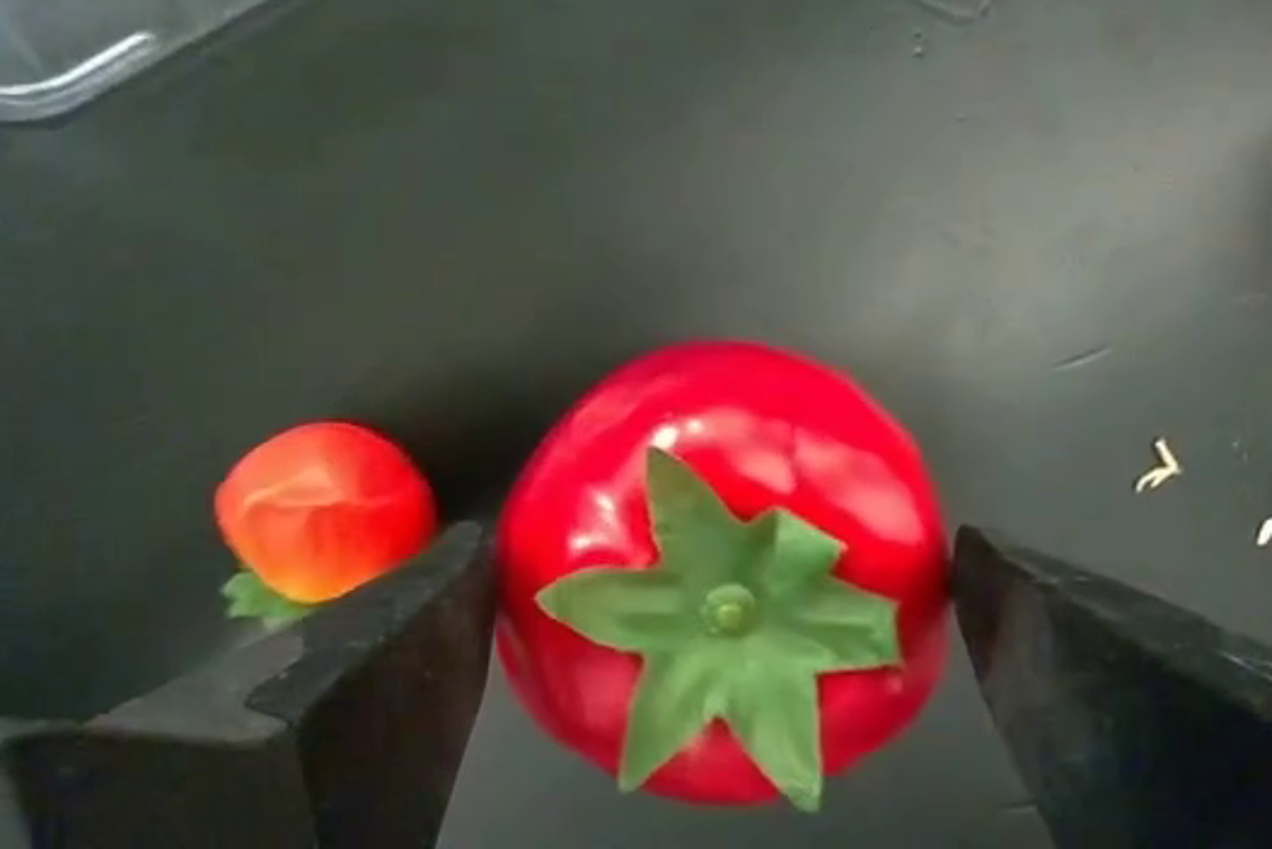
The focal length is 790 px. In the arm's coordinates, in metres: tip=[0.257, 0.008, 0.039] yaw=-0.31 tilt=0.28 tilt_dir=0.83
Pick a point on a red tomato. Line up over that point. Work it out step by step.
Red tomato: pixel (721, 572)
Where the gripper would land: (729, 558)
Error right in the picture ≈ -0.004 m
Error up in the picture ≈ 0.002 m
Picture right, in the arm's axes = (cos(yaw), sin(yaw)) = (cos(-0.31), sin(-0.31)) = (0.952, -0.305)
Picture up, in the arm's axes = (-sin(yaw), cos(yaw)) = (0.305, 0.952)
Move = error right * picture right + error up * picture up = -0.004 * (0.952, -0.305) + 0.002 * (0.305, 0.952) = (-0.003, 0.003) m
Goal = tip + move = (0.257, 0.008) + (-0.003, 0.003) = (0.254, 0.011) m
Distance to move = sqrt((-0.003)^2 + 0.003^2) = 0.004 m
Lined up before the move (within 0.02 m)? 0.004 < 0.02, so yes
